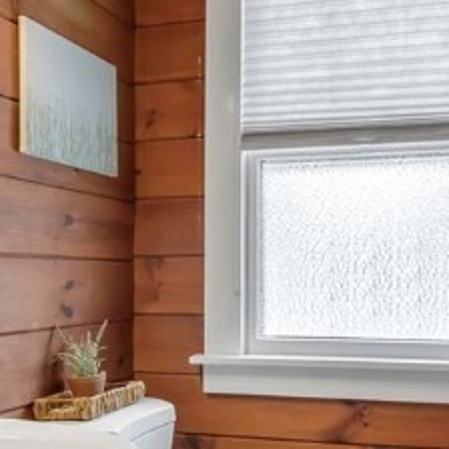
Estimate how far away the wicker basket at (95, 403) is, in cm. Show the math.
Edges: (31, 414), (146, 393)
Actual size ≈ 26.5 cm
Size in the image = √((146 − 31)² + (414 − 393)²) = 117 px
Focal length ≈ 730 px
Depth = focal length × actual size ÷ size in the image = 730 × 26.5 ÷ 117 = 165.3 cm
